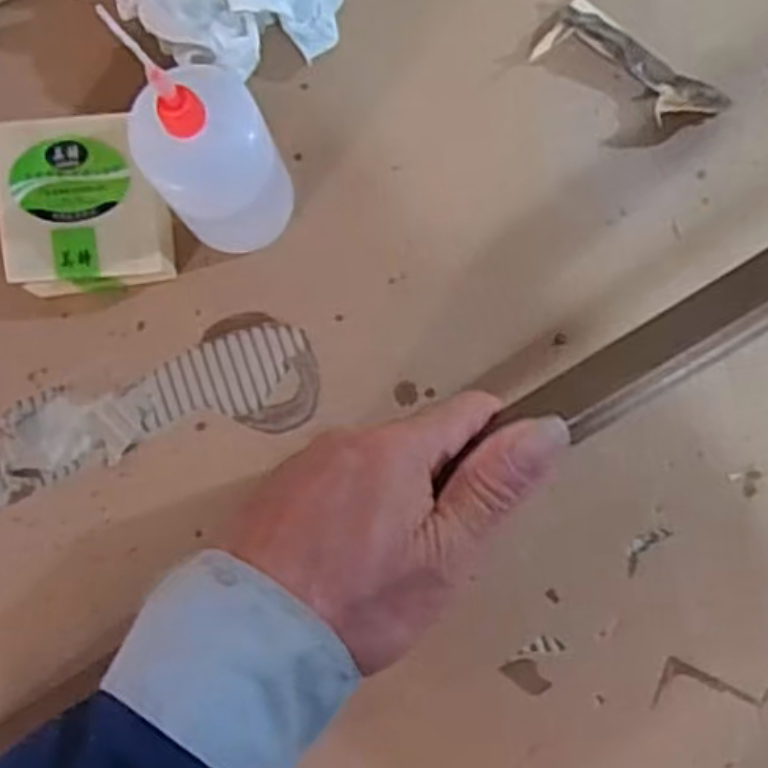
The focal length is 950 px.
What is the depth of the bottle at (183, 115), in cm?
39.4
